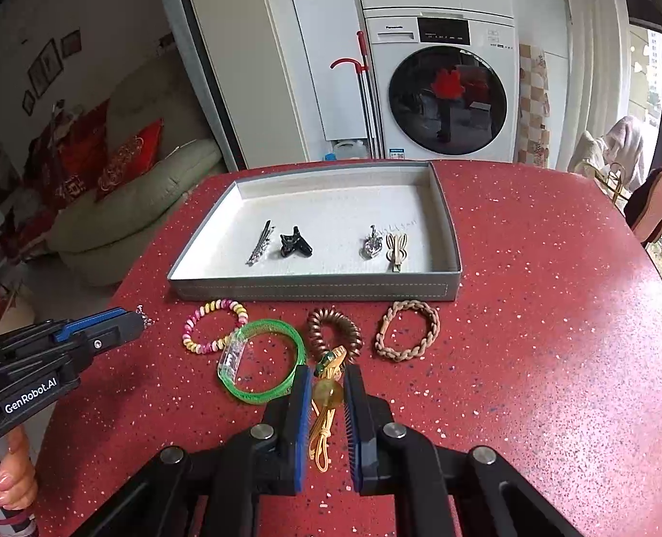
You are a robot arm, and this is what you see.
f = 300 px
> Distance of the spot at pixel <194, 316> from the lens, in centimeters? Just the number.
27.8
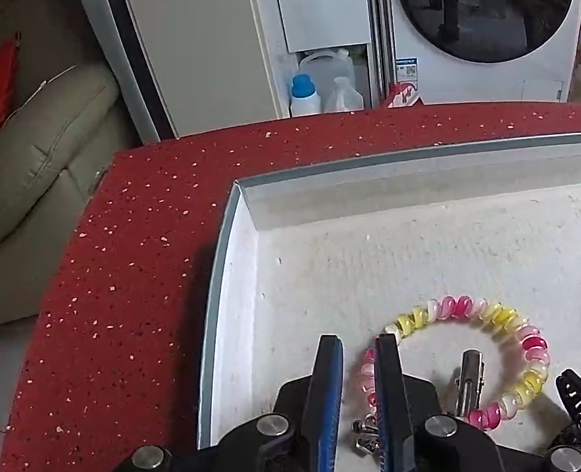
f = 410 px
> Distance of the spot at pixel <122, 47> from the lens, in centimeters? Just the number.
77.0
